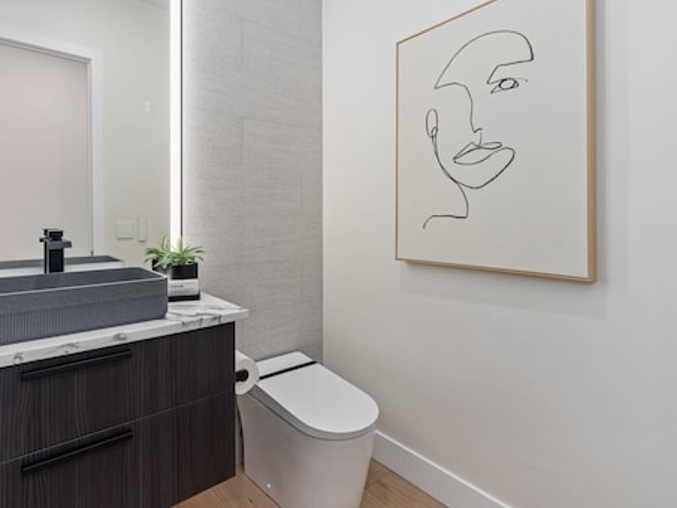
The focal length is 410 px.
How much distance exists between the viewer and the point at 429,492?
171 centimetres

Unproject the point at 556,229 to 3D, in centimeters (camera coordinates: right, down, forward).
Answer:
(65, -8, 127)

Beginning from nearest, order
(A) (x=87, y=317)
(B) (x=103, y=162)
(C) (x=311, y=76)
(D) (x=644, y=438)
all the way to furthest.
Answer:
(A) (x=87, y=317) → (D) (x=644, y=438) → (B) (x=103, y=162) → (C) (x=311, y=76)

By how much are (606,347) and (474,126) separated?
79cm

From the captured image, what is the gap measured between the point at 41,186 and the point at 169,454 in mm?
950

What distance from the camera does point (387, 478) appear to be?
1.82 metres

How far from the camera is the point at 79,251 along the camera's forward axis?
4.50ft

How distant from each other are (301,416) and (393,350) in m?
0.54

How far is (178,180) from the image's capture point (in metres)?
1.58

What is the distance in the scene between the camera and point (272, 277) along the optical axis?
1.90 meters

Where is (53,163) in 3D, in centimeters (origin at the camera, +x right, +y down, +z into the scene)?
(-97, -31, 130)

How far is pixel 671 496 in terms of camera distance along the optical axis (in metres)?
1.16

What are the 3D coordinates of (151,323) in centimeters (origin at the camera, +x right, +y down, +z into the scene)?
(-50, 18, 107)

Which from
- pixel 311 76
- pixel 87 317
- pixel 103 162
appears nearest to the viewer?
pixel 87 317

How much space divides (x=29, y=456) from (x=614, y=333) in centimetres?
150

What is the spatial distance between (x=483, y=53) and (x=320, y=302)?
1334mm

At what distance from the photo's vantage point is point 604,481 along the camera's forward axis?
127 cm

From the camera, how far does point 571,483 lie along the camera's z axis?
1.34 metres

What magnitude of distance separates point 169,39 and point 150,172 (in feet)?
1.75

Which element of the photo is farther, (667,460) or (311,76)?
(311,76)

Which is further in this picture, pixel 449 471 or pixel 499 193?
pixel 449 471

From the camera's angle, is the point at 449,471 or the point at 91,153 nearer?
the point at 91,153

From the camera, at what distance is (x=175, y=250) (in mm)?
1577
